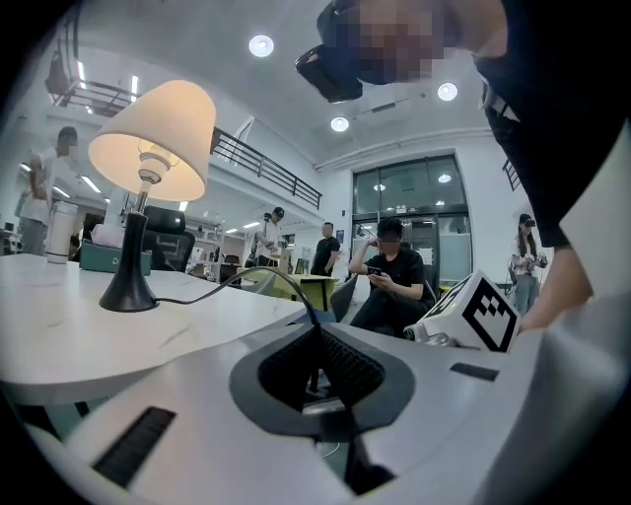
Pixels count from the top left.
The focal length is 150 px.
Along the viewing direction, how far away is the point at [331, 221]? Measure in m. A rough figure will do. 4.8m
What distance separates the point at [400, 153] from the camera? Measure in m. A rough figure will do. 3.6m
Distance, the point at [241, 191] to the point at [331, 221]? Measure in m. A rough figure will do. 2.9m
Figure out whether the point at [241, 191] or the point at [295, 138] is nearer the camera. the point at [241, 191]
